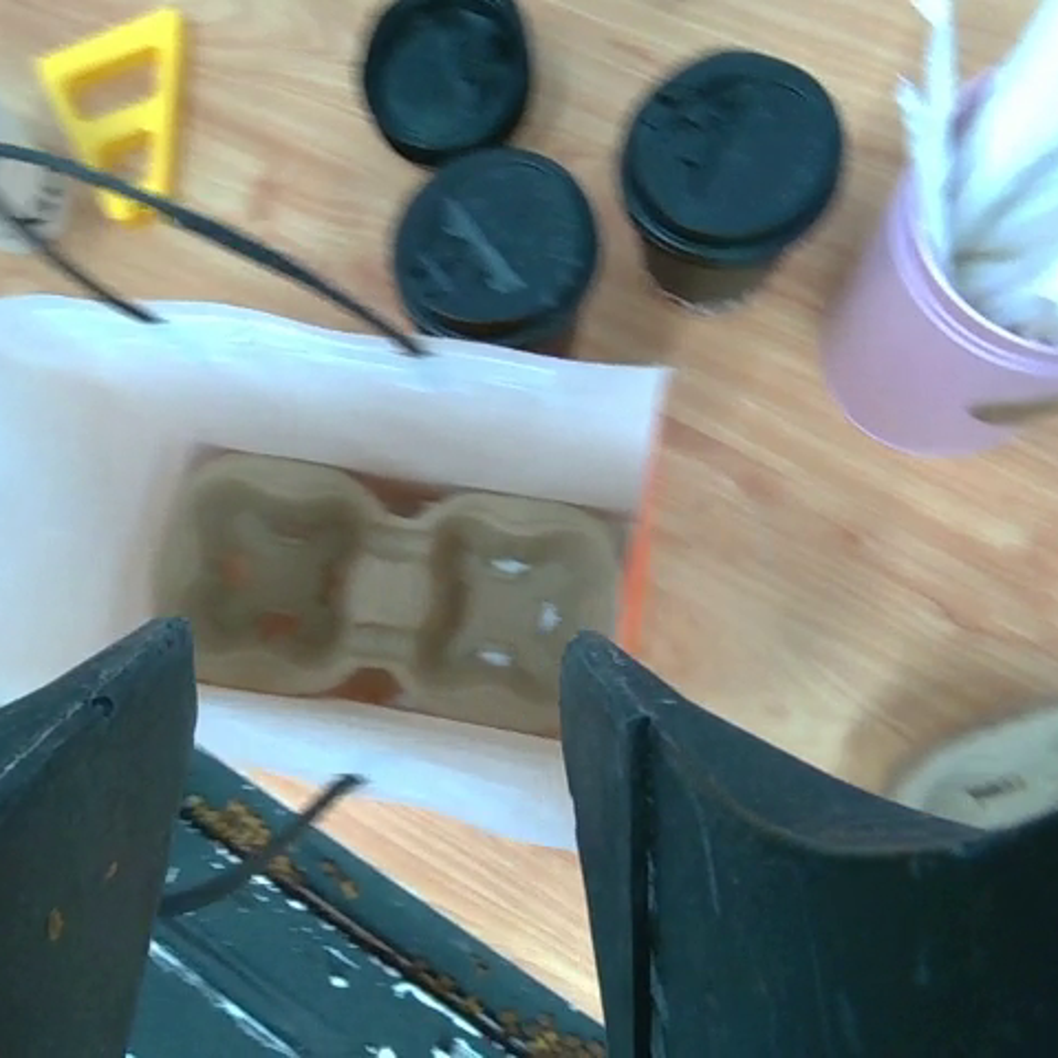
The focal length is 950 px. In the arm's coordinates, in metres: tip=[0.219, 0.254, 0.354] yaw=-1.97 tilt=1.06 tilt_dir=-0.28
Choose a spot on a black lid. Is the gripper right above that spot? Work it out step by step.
Black lid: at (450, 56)
Spot straight below the gripper: (550, 672)
Error right in the picture ≈ -0.041 m
Error up in the picture ≈ 0.320 m
Picture right, in the arm's axes = (cos(yaw), sin(yaw)) = (cos(-1.97), sin(-1.97)) = (-0.389, -0.921)
Picture up, in the arm's axes = (-sin(yaw), cos(yaw)) = (0.921, -0.389)
Move = error right × picture right + error up × picture up = -0.041 × (-0.389, -0.921) + 0.320 × (0.921, -0.389) = (0.311, -0.087) m
New position = tip + move = (0.219, 0.254) + (0.311, -0.087) = (0.530, 0.167) m
Length of the move = √(0.311² + (-0.087)²) = 0.323 m
Lined up (within 0.02 m)? 0.323 ≥ 0.02, so no
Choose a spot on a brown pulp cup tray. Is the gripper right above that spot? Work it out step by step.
Brown pulp cup tray: at (327, 589)
Spot straight below the gripper: (550, 672)
Error right in the picture ≈ -0.101 m
Error up in the picture ≈ 0.039 m
Picture right, in the arm's axes = (cos(yaw), sin(yaw)) = (cos(-1.97), sin(-1.97)) = (-0.389, -0.921)
Picture up, in the arm's axes = (-sin(yaw), cos(yaw)) = (0.921, -0.389)
Move = error right × picture right + error up × picture up = -0.101 × (-0.389, -0.921) + 0.039 × (0.921, -0.389) = (0.075, 0.078) m
New position = tip + move = (0.219, 0.254) + (0.075, 0.078) = (0.294, 0.332) m
Length of the move = √(0.075² + 0.078²) = 0.108 m
Lined up (within 0.02 m)? 0.108 ≥ 0.02, so no
